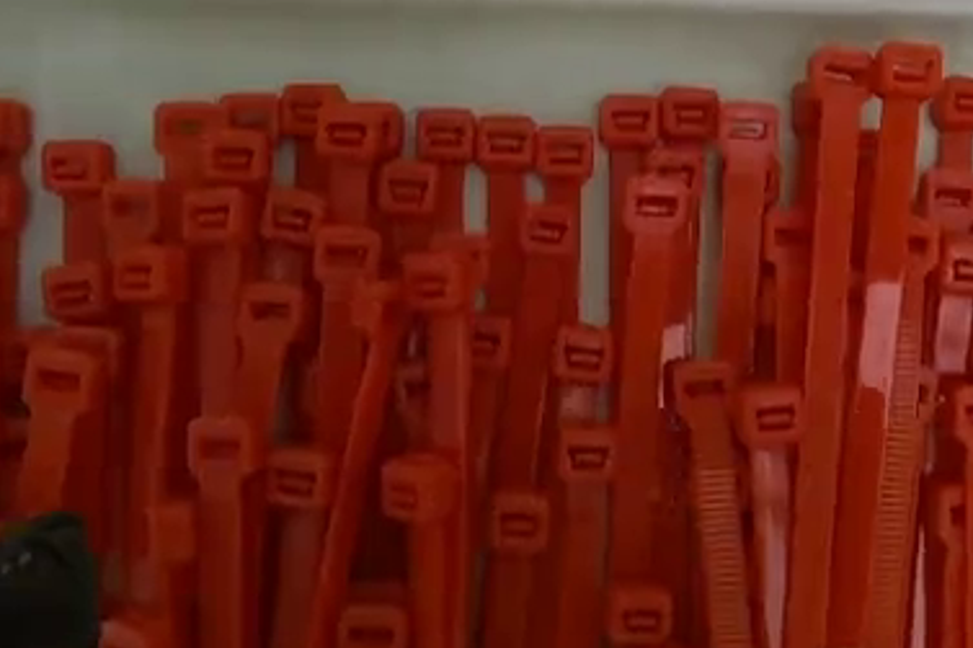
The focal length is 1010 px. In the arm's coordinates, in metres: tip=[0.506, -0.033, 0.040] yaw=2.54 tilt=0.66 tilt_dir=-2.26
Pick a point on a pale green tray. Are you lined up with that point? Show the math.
Pale green tray: pixel (496, 24)
Going straight down, the gripper lands at: (549, 498)
Gap right in the image ≈ -0.009 m
Gap up in the image ≈ 0.073 m
Image right, in the arm's axes = (cos(yaw), sin(yaw)) = (cos(2.54), sin(2.54)) = (-0.824, 0.566)
Image up, in the arm's axes = (-sin(yaw), cos(yaw)) = (-0.566, -0.824)
Move = gap right × image right + gap up × image up = -0.009 × (-0.824, 0.566) + 0.073 × (-0.566, -0.824) = (-0.034, -0.065) m
Target = tip + move = (0.506, -0.033) + (-0.034, -0.065) = (0.472, -0.098) m
Length of the move = √((-0.034)² + (-0.065)²) = 0.073 m
Lined up (within 0.02 m)? 0.073 ≥ 0.02, so no
